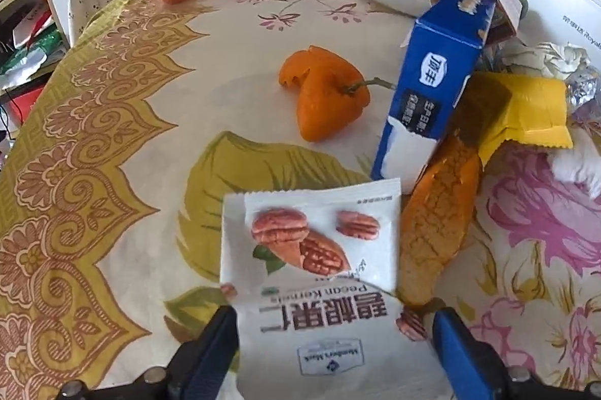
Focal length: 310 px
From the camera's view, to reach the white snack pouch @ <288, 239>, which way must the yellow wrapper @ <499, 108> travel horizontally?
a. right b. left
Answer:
b
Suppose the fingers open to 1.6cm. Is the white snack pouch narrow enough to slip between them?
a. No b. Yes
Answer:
a
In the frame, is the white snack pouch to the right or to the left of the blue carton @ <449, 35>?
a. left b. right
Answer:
a
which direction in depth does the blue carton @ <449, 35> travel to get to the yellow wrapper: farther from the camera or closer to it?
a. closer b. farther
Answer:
b
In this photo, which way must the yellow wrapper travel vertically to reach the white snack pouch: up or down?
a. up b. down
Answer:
b
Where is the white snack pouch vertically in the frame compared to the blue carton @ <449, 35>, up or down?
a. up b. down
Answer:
b
